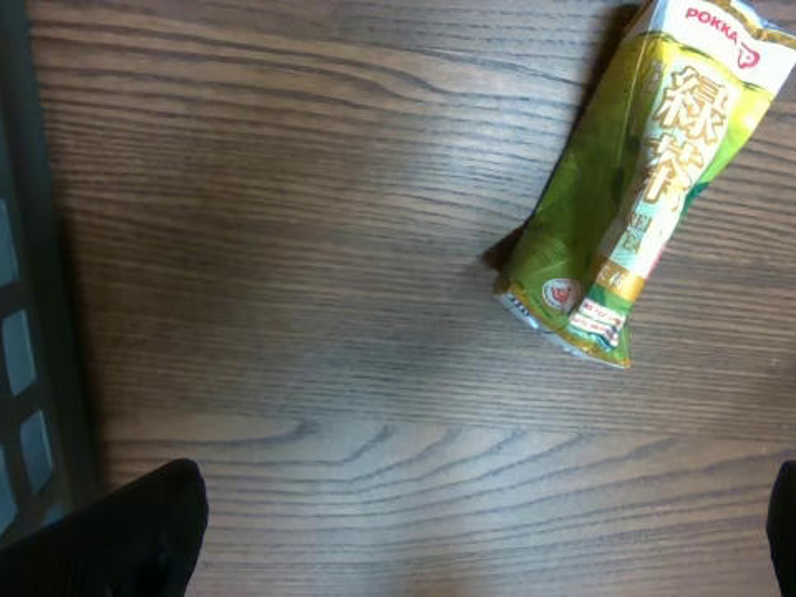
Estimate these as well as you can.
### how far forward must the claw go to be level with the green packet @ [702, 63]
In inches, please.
4.6 inches

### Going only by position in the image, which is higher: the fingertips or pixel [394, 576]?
The fingertips

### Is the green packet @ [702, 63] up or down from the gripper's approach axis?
Up

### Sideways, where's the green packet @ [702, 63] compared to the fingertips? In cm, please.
Right by 7.3 centimetres

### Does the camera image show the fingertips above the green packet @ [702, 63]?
No

